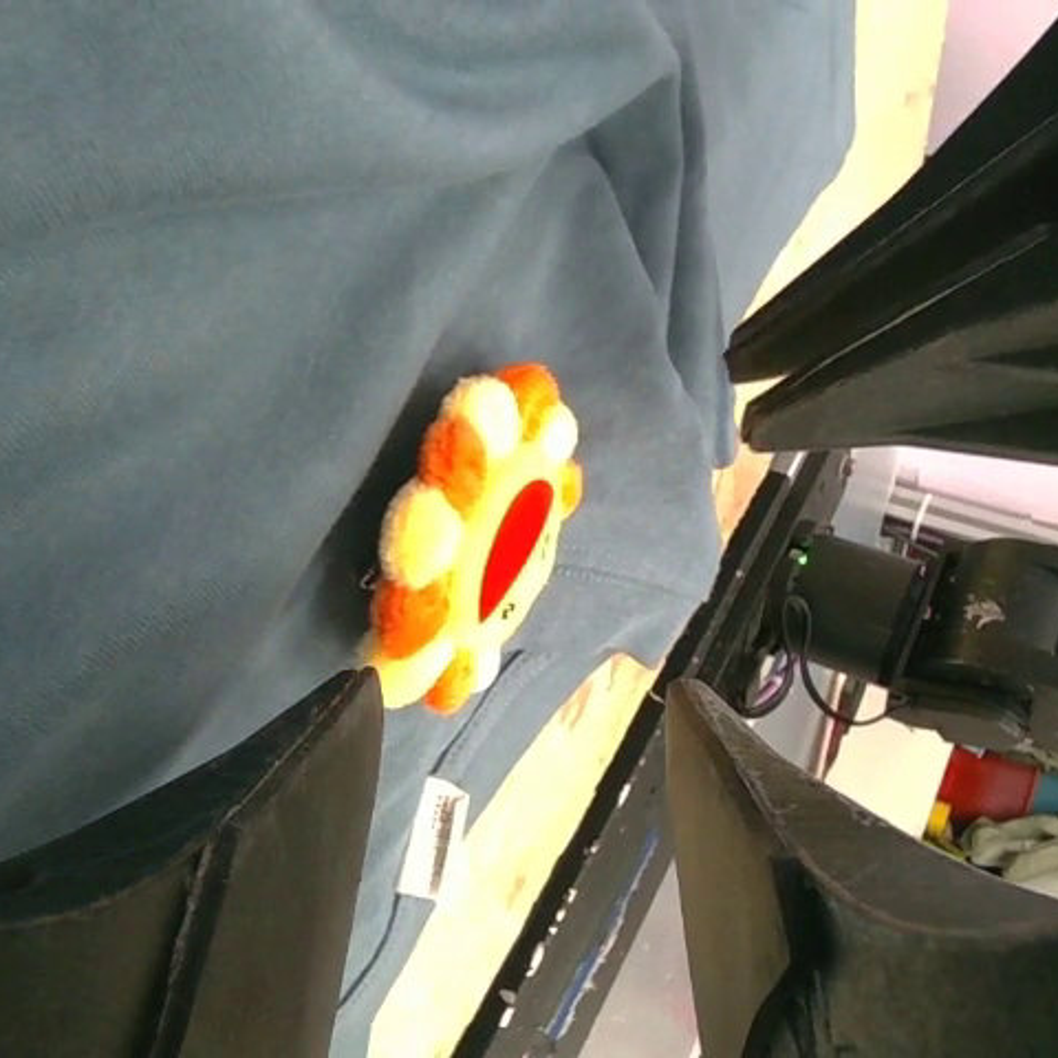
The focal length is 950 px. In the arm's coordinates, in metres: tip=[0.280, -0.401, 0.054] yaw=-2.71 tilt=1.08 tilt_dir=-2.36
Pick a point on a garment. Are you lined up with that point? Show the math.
Garment: at (80, 258)
Going straight down, the gripper lands at: (403, 644)
Offset right in the image ≈ -0.032 m
Offset up in the image ≈ 0.069 m
Image right, in the arm's axes = (cos(yaw), sin(yaw)) = (cos(-2.71), sin(-2.71)) = (-0.908, -0.418)
Image up, in the arm's axes = (-sin(yaw), cos(yaw)) = (0.418, -0.908)
Move = offset right · image right + offset up · image up = -0.032 · (-0.908, -0.418) + 0.069 · (0.418, -0.908) = (0.058, -0.049) m
Target = tip + move = (0.280, -0.401) + (0.058, -0.049) = (0.338, -0.450) m
Length of the move = √(0.058² + (-0.049)²) = 0.076 m
Lined up (within 0.02 m)? 0.076 ≥ 0.02, so no
